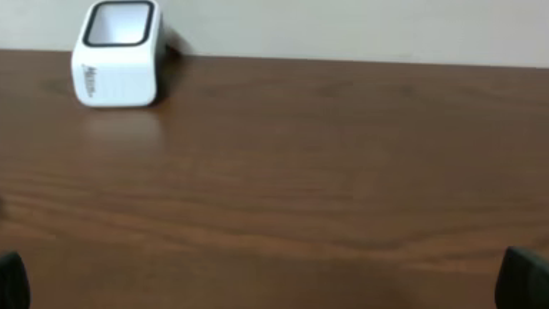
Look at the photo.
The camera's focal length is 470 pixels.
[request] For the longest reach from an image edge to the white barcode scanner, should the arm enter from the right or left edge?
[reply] right
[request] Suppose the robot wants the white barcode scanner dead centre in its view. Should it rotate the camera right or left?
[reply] left
